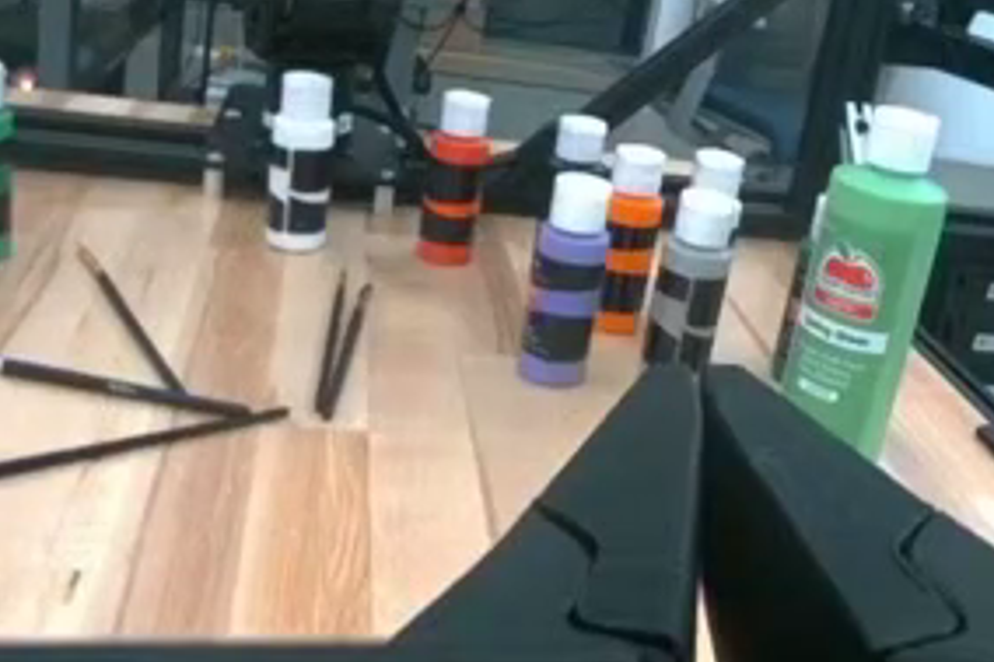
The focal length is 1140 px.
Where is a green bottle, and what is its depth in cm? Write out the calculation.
Location: (866, 271)
Endpoints: (814, 262), (922, 292)
Apparent size = √((922 - 814)² + (292 - 262)²) = 112 px
Actual size ≈ 4.6 cm
Depth = focal length · actual size / apparent size = 1140 · 4.6 / 112 = 46.8 cm
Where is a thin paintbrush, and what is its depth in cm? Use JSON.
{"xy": [89, 257], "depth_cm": 59.3}
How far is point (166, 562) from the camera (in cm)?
37.8
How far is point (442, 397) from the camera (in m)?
0.52
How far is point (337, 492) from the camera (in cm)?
43.2
